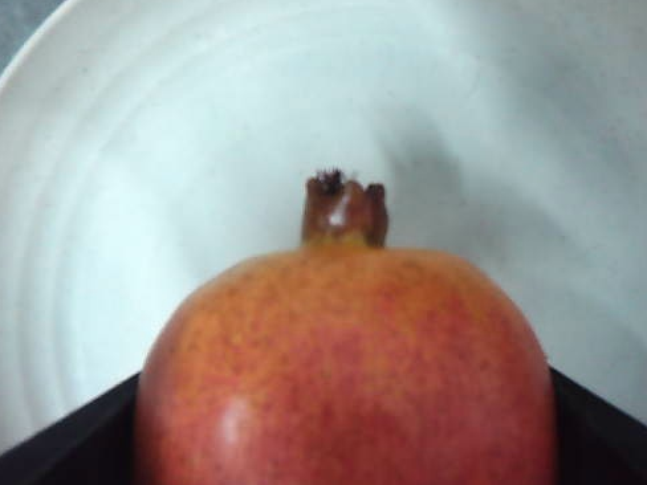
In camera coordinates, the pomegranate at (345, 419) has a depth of 0.08 m.
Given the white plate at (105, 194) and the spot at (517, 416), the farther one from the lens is the white plate at (105, 194).
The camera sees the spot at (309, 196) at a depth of 0.11 m.
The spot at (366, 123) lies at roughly 0.16 m from the camera.
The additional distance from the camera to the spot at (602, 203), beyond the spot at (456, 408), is 0.06 m.
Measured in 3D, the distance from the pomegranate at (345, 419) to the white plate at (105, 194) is 0.11 m.
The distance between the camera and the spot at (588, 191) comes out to 0.15 m.
